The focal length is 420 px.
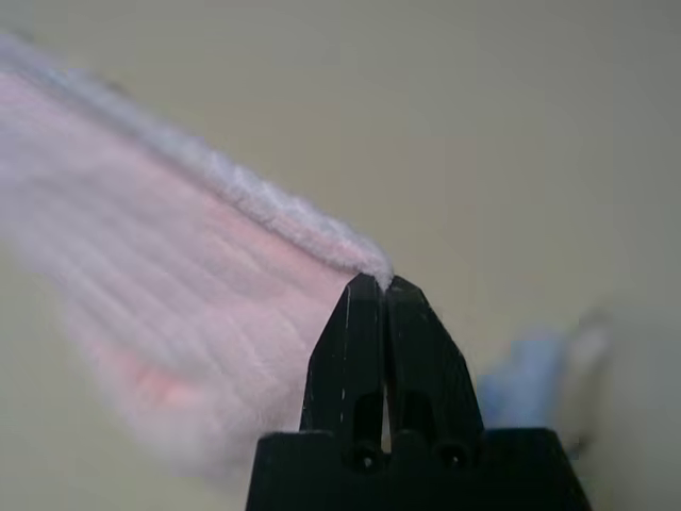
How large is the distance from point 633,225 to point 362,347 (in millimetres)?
205

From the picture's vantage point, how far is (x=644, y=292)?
6.48 inches

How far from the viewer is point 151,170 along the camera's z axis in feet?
0.648

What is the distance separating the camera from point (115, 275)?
183 millimetres

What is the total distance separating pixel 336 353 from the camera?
0.088 m

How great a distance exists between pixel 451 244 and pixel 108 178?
0.582 ft

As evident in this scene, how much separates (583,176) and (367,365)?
0.708 ft

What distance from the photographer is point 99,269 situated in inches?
7.31

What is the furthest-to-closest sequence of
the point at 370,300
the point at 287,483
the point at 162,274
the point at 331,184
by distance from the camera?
1. the point at 331,184
2. the point at 162,274
3. the point at 370,300
4. the point at 287,483

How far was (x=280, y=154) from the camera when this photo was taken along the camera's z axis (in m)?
0.264

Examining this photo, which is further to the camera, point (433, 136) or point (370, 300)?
point (433, 136)

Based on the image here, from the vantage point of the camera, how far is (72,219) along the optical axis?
0.651 feet

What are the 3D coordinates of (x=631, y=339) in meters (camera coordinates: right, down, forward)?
(0.106, 0.030, 0.149)

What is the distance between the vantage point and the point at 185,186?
18.9 centimetres

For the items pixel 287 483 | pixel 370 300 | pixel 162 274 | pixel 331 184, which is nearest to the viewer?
pixel 287 483

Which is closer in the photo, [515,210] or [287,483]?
[287,483]

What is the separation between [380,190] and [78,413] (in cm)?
19.2

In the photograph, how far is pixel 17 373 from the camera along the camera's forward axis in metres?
0.204

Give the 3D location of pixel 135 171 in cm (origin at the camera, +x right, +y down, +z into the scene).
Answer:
(-9.7, -4.1, 20.0)

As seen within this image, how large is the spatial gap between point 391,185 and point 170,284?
0.135m

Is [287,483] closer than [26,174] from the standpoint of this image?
Yes

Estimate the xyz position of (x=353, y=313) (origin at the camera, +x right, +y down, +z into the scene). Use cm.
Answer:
(0.4, 1.4, 9.9)
